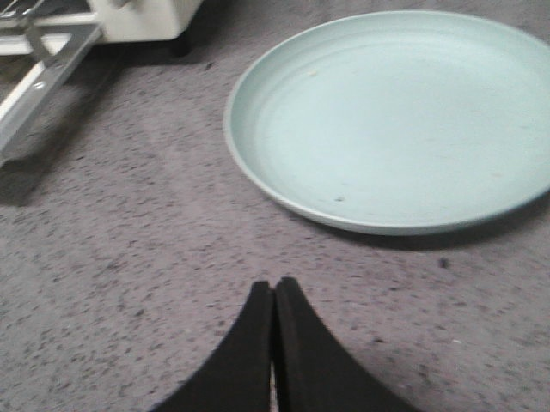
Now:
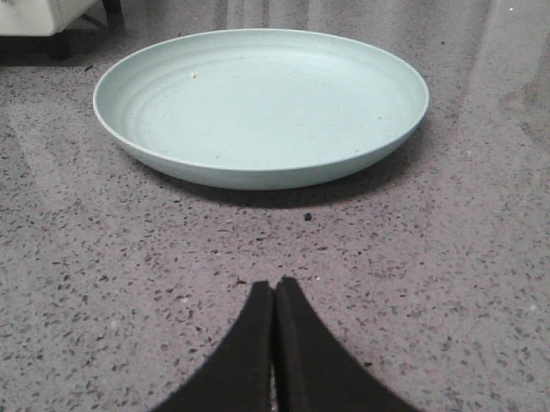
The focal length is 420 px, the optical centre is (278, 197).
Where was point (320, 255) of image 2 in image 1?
[458, 312]
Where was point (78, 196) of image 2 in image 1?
[219, 229]
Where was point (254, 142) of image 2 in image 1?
[380, 164]
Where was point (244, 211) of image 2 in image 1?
[375, 253]
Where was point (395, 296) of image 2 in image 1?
[540, 368]
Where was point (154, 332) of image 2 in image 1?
hidden
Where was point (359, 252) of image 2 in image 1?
[501, 311]
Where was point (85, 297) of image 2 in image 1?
hidden
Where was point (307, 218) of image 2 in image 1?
[442, 264]
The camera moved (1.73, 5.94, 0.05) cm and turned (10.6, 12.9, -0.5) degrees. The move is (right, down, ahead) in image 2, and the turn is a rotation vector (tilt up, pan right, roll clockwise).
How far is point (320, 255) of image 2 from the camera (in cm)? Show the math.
Match in image 1: (458, 312)
Lens distortion: small
Corrected for the turn = (458, 312) rotated by (-10.6, -12.9, 0.5) degrees = (361, 391)
Shift in y = 391 - 255 = 136 px
Pixels from centre = 391 - 197 = 194 px
Depth = (focal length × move down - pixels from centre × move ahead) / shift = (420 × 5.94 - 194 × 0.05) / 136 = (2494.8 - 9.7) / 136 = 2485.1 / 136 = 18.3 cm
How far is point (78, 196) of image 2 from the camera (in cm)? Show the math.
Match in image 1: (219, 229)
Lens distortion: small
Corrected for the turn = (219, 229) rotated by (-10.6, -12.9, 0.5) degrees = (113, 313)
Shift in y = 313 - 196 = 117 px
Pixels from centre = 313 - 197 = 116 px
Depth = (focal length × move down - pixels from centre × move ahead) / shift = (420 × 5.94 - 116 × 0.05) / 117 = (2494.8 - 5.8) / 117 = 2489 / 117 = 21.3 cm
